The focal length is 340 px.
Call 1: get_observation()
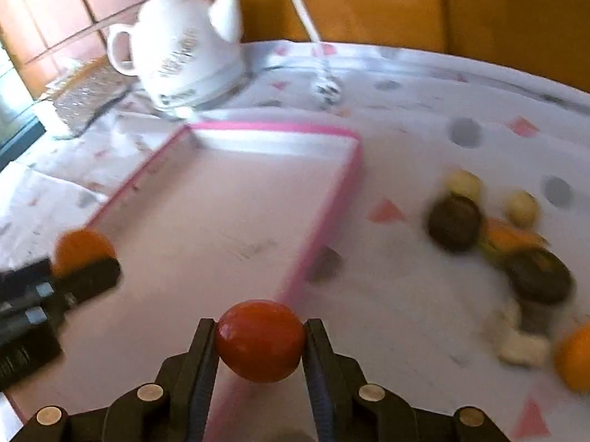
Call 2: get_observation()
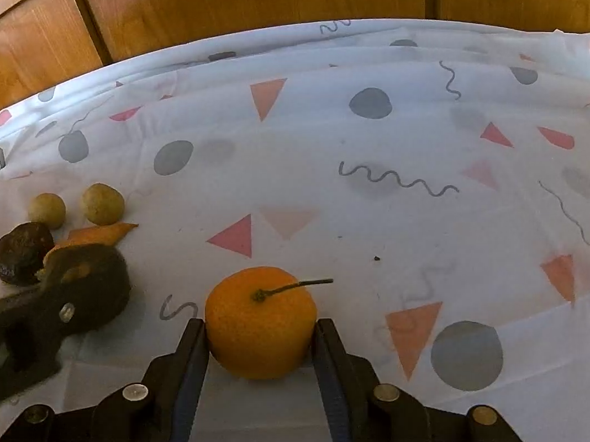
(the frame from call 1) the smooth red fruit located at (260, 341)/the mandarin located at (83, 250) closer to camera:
the smooth red fruit
